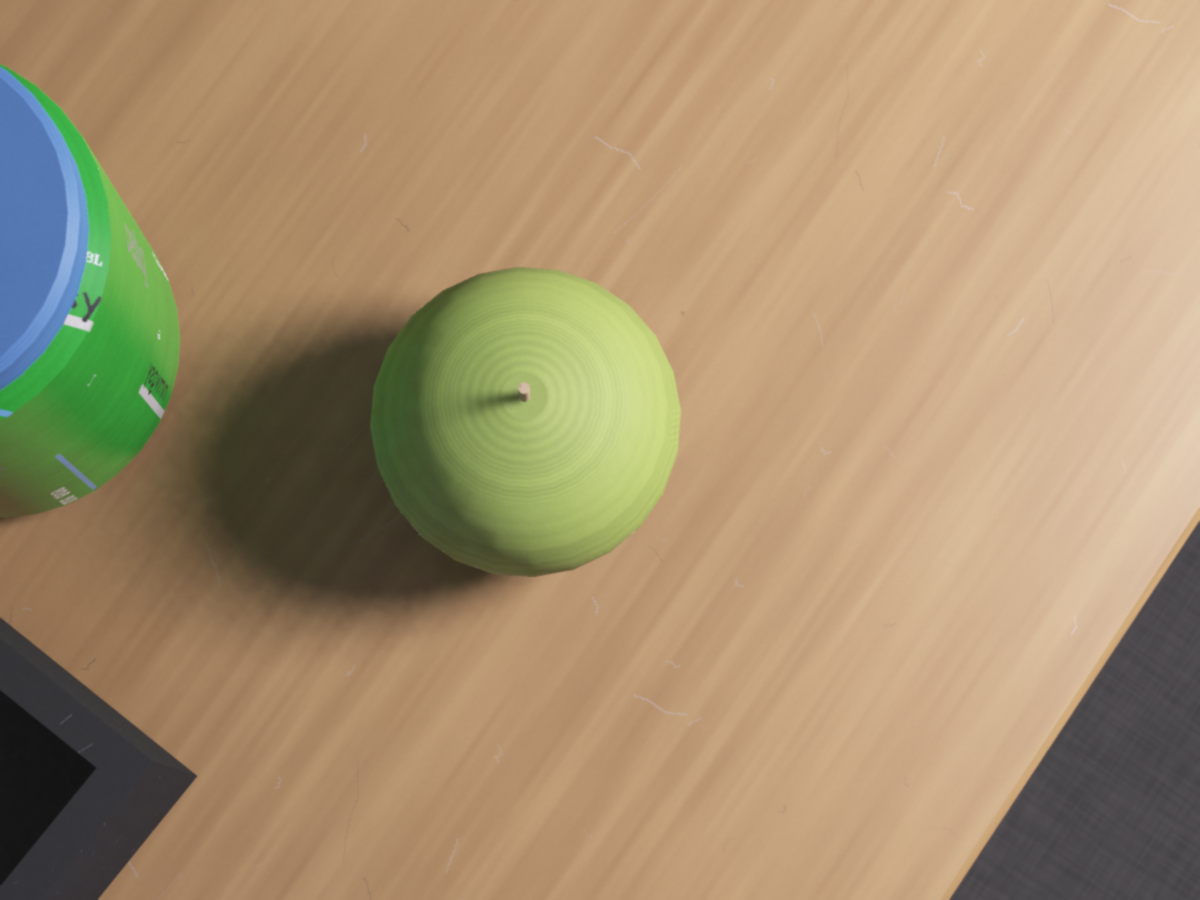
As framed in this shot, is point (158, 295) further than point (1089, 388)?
No

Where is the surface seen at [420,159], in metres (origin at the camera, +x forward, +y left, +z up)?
(0.684, 0.045, 0.072)

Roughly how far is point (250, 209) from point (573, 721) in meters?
0.149

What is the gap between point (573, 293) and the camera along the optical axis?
623 mm

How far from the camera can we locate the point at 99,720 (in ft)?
1.922

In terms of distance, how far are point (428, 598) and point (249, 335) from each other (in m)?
0.079

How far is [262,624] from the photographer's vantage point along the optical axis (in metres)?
0.665

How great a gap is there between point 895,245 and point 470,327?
12.5cm

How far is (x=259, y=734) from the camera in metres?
0.661

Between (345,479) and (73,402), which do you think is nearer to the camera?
(73,402)

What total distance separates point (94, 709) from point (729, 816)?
15.6 centimetres

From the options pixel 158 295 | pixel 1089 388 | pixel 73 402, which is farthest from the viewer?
pixel 1089 388

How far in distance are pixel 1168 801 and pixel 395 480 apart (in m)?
0.899

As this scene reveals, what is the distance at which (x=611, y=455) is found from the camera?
612 millimetres

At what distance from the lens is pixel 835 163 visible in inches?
26.98

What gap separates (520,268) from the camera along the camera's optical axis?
63.2cm

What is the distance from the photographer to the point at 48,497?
25.45 inches

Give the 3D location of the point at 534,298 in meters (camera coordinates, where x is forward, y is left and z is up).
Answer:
(0.618, 0.015, 0.034)

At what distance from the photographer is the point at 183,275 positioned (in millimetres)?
678

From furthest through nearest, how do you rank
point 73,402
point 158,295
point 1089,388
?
1. point 1089,388
2. point 158,295
3. point 73,402

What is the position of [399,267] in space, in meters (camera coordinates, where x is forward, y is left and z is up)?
(0.679, 0.049, 0.045)

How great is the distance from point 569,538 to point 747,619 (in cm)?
6.8
